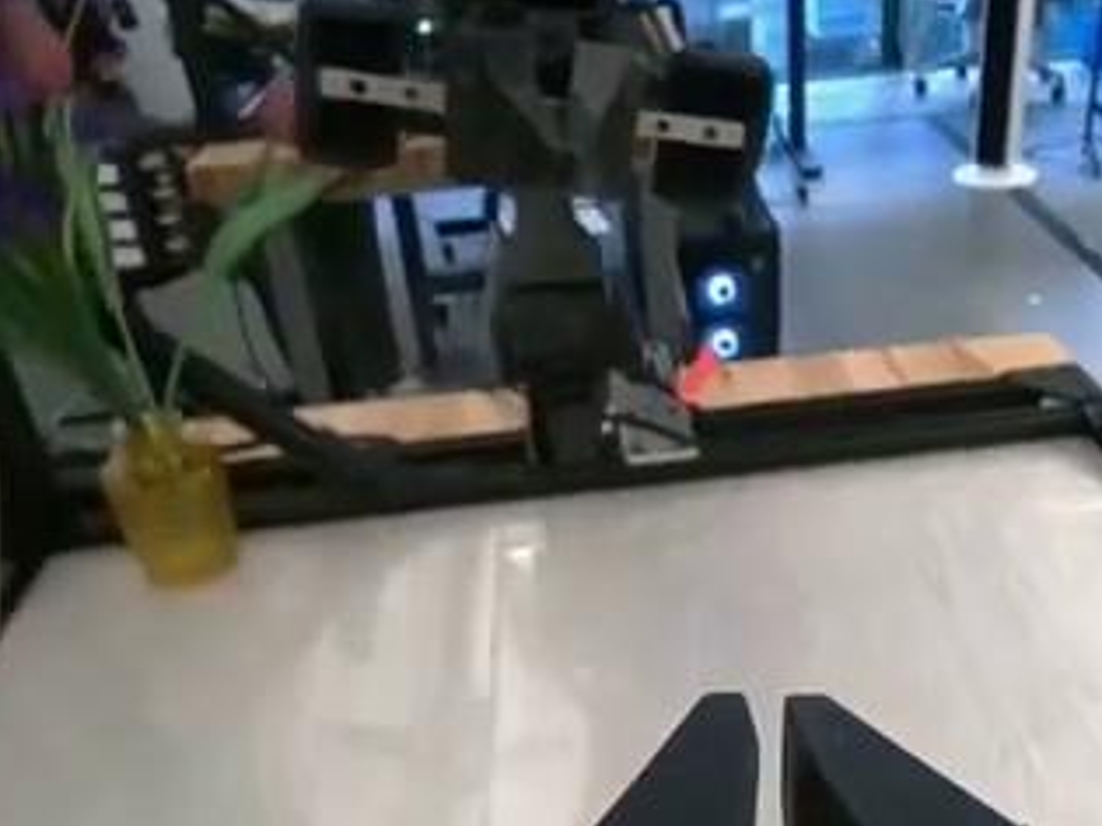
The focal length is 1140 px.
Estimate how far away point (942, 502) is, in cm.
77.8
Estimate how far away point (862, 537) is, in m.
0.747
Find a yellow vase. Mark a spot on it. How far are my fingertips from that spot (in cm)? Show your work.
Where the fingertips would meet: at (789, 754), depth ≈ 10.9 cm
Yellow vase: at (169, 505), depth ≈ 69.6 cm
Forward = object depth - fingertip depth = 69.6 - 10.9 = 58.7 cm
Right of the fingertips ≈ -32.2 cm
Down from the fingertips ≈ -5.2 cm
Total distance = √(forward² + right² + down²) = √(58.7² + (-32.2)² + (-5.2)²) = 67.2 cm
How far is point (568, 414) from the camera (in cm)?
76.3
